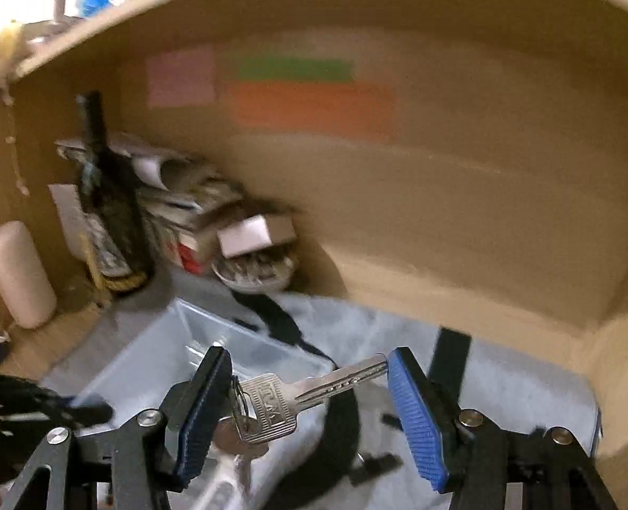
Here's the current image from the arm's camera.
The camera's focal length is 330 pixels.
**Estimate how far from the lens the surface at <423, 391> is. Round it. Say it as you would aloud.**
nine centimetres

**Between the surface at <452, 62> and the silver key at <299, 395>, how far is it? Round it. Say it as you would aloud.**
thirty-one centimetres

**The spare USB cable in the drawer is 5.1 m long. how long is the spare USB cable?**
5.1 m

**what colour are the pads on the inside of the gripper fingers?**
blue

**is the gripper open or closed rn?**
partly open, gripping a key

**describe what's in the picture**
A black gripper with two fingers holds a metal key above a grey and black cloth, with a clear plastic tray, a dark bottle, a pale candle-like cylinder and a pile of papers and small items in the background.

